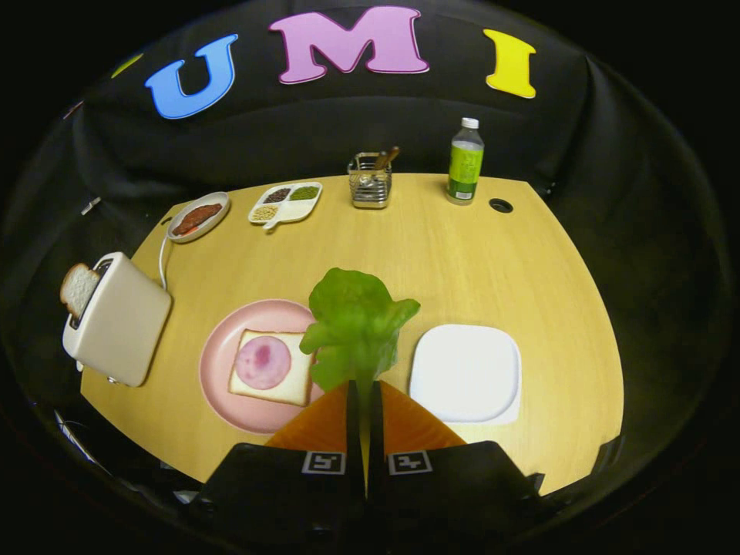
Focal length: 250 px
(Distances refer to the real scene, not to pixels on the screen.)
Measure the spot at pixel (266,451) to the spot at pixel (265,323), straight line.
Around 29.8 centimeters.
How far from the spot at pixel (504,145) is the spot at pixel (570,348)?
Around 64.8 centimeters.
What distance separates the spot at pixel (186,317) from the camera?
Around 37.4 centimeters.
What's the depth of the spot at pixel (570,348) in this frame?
Around 27.2 centimeters.
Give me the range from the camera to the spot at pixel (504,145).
Around 56.9 centimeters.
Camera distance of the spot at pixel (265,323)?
Around 33.5 centimeters.
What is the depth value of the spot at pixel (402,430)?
Around 8.7 centimeters.
